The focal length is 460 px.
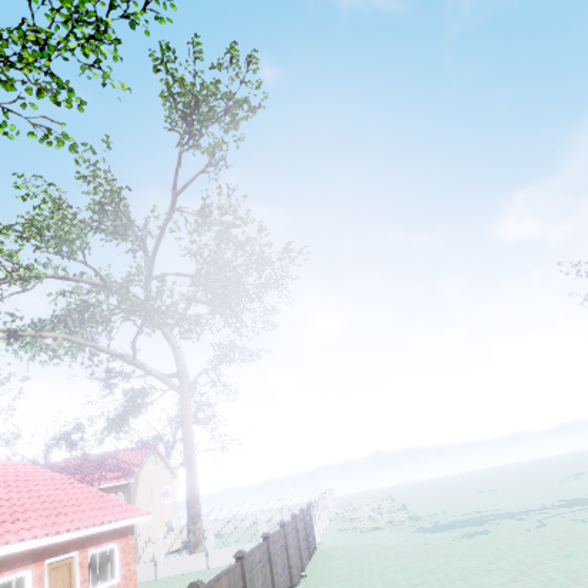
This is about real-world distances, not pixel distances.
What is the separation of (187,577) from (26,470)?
1068cm

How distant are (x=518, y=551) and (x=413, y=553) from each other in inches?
197

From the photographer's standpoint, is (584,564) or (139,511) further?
(139,511)

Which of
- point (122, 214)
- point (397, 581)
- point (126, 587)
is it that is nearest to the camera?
point (397, 581)

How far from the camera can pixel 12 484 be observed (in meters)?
16.9

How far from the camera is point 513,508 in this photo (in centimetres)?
2519

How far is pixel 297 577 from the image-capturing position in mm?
17439

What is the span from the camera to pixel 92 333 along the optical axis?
139 feet

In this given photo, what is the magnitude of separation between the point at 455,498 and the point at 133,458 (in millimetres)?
29637

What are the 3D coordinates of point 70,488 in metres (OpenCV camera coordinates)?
(-9.15, 8.22, 19.15)

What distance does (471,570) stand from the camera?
13984mm

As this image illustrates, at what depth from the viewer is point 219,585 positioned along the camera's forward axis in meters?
8.76

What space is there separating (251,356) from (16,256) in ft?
104

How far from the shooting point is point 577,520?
18.3 metres

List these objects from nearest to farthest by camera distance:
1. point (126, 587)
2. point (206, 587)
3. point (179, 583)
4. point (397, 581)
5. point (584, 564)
point (206, 587) → point (584, 564) → point (397, 581) → point (126, 587) → point (179, 583)

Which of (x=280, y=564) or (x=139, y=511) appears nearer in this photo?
(x=280, y=564)

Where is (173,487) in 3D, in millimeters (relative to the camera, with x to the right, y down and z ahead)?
(-12058, 19978, 45958)

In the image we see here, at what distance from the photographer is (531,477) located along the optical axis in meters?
45.3

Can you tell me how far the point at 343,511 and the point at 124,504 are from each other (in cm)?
3337

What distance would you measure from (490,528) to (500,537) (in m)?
2.65

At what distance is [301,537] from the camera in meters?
20.7

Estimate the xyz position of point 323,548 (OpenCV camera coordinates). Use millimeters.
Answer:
(1738, 14653, 24478)

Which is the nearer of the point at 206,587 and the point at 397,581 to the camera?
the point at 206,587
